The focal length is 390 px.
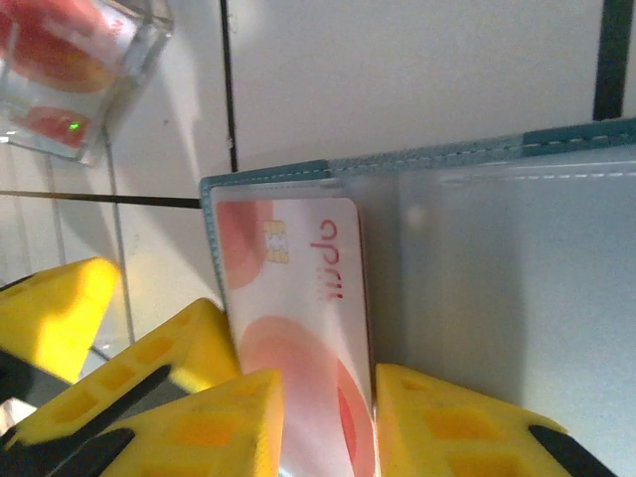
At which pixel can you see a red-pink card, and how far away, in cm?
(298, 298), 10.0 cm

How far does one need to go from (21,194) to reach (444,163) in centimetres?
36.0

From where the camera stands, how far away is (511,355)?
0.075m

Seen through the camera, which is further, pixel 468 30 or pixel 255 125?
pixel 255 125

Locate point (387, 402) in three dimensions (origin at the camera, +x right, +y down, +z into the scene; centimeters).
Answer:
(1.3, 3.1, 7.6)

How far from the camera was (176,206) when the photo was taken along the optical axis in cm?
15.8

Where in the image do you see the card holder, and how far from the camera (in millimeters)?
(518, 298), 73 millimeters

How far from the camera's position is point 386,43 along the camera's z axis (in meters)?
0.087

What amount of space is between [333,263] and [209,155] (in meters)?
0.072

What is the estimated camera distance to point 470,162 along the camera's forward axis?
0.077 metres

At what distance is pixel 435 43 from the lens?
0.080 metres

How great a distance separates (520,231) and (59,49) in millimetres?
166

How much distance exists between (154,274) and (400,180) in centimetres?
13.5

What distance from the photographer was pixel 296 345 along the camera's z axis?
10.4 centimetres

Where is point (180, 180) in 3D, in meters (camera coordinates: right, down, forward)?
(-0.053, -0.024, 0.153)

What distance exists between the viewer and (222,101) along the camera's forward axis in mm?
128

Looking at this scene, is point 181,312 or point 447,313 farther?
point 181,312

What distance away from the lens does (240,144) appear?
12.5 centimetres

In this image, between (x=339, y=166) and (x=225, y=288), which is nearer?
(x=339, y=166)
